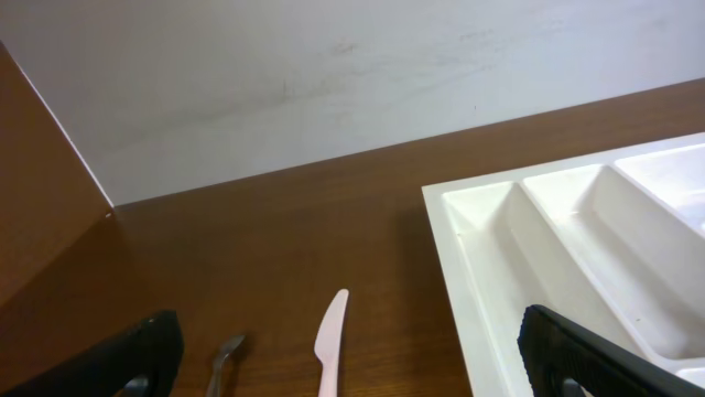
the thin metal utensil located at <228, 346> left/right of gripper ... Left
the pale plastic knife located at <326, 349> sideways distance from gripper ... Left 2.2 centimetres
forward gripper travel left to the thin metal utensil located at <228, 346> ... 15.1 centimetres
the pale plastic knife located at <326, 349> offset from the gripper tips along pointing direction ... 13.5 centimetres
